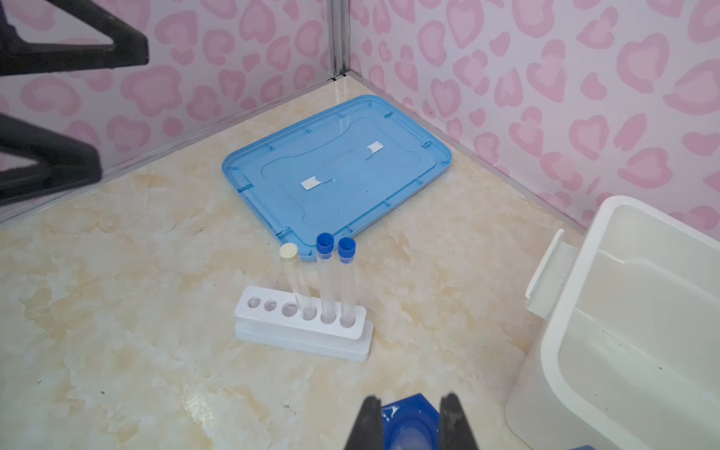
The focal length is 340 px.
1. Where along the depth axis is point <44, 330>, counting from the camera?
The depth is 0.439 metres.
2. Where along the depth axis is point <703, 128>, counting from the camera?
The depth is 0.360 metres.
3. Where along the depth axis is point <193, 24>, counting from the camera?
The depth is 0.606 metres.
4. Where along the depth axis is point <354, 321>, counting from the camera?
The depth is 0.381 metres.
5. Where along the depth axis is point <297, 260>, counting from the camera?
The depth is 0.306 metres.
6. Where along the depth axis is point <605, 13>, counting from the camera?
The depth is 0.386 metres.
